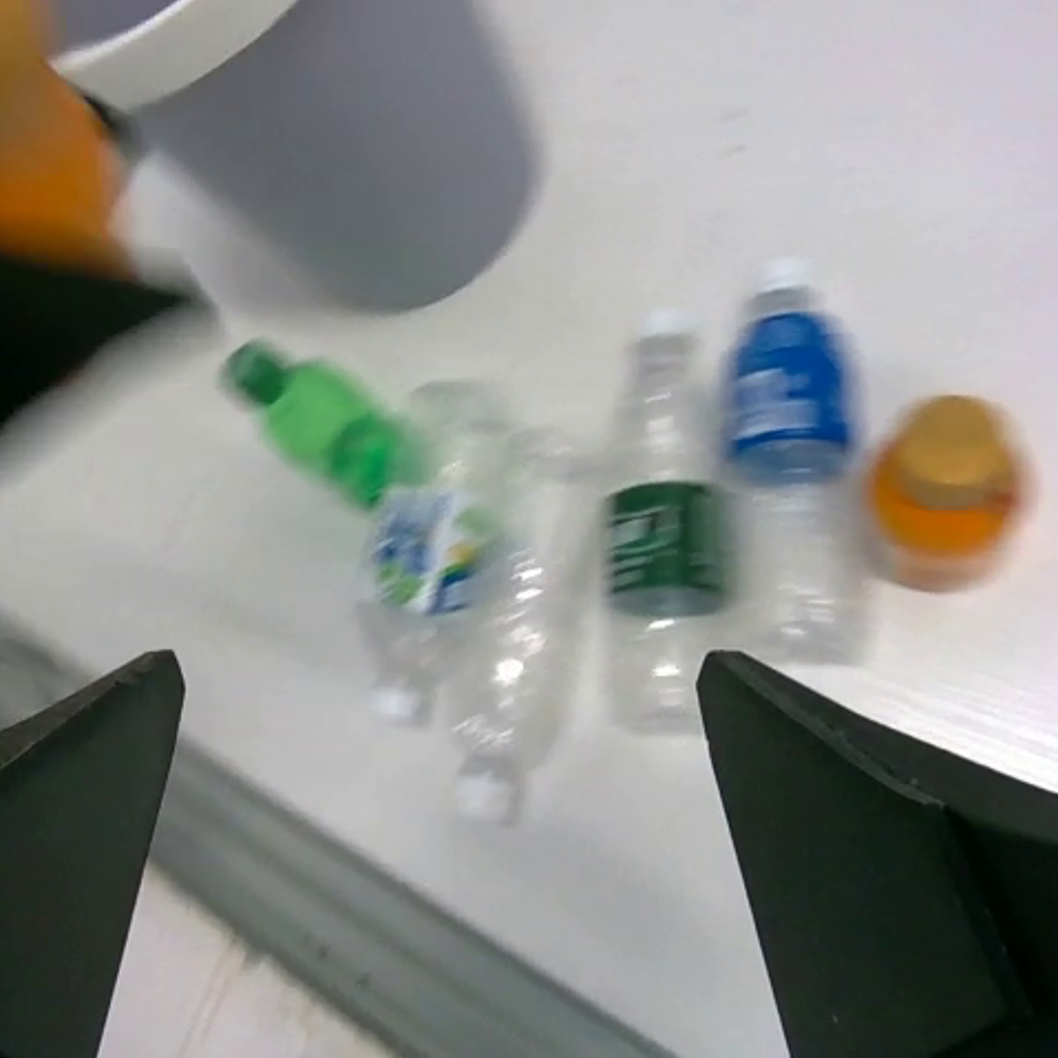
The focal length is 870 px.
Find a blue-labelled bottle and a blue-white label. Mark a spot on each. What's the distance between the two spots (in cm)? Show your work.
Blue-labelled bottle: at (787, 438), depth ≈ 40.9 cm
Blue-white label: at (787, 394), depth ≈ 41.5 cm
Gap across the image ≈ 2.2 cm
Depth gap = 41.5 − 40.9 = 0.6 cm
Total distance = √(gap across the image² + depth gap²) = √(2.2² + 0.6²) = 2.3 cm
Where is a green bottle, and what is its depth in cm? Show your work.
Pixel: (321, 418)
Opposite edges: (282, 455), (357, 380)
Apparent span = √((357 − 282)² + (455 − 380)²) = 106 px
Real span ≈ 6.3 cm
Depth = focal length × real span ÷ apparent span = 870 × 6.3 ÷ 106 = 51.7 cm
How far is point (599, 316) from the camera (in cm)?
55.0
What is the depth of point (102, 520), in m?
0.698
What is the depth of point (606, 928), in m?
0.438
